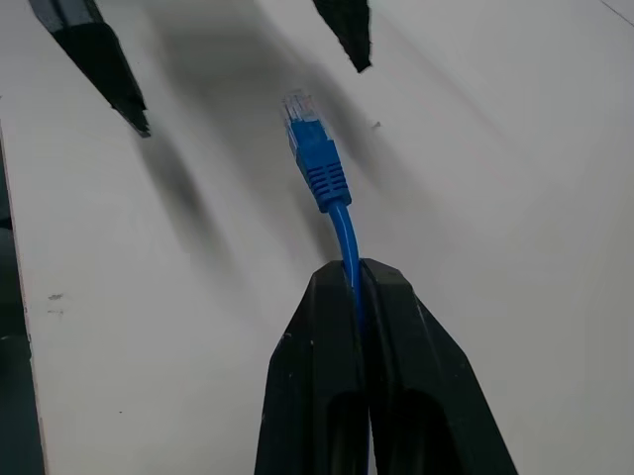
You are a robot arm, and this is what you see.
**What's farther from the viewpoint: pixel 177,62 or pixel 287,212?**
pixel 177,62

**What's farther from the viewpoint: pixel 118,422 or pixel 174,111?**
pixel 174,111

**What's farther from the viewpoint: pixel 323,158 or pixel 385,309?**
pixel 323,158

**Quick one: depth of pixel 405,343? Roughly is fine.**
roughly 65 millimeters

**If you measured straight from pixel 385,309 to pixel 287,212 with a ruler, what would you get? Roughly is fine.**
roughly 99 millimeters

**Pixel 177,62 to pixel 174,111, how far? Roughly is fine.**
roughly 34 millimeters

